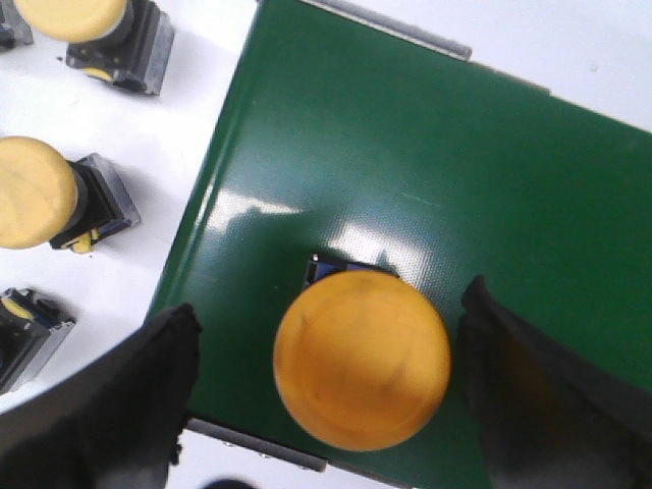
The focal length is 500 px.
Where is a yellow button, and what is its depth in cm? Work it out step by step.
Pixel: (363, 350)
Edge pixels: (361, 271), (361, 449)
Apparent size = 449 - 271 = 178 px
Physical size: about 4.2 cm
Depth = focal length * physical size / apparent size = 500 * 4.2 / 178 = 11.8 cm
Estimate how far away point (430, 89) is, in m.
0.181
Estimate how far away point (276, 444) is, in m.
0.175
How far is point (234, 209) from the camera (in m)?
0.178
